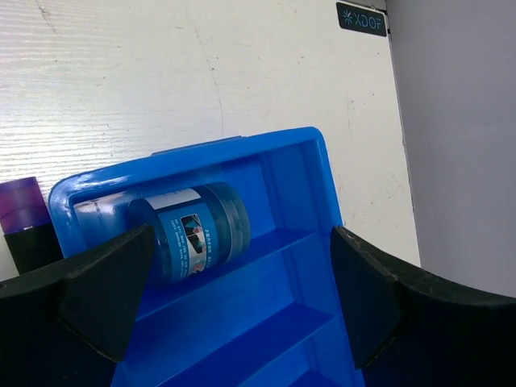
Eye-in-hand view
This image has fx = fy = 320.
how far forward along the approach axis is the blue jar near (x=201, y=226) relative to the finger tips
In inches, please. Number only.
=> 1.4
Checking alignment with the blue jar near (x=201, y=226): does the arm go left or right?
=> left
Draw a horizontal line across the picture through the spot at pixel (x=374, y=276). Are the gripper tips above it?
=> yes
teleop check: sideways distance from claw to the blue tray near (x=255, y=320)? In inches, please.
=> right by 0.3
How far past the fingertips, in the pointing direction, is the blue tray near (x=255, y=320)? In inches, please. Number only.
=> 0.8
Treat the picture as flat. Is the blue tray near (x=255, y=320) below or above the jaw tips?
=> below
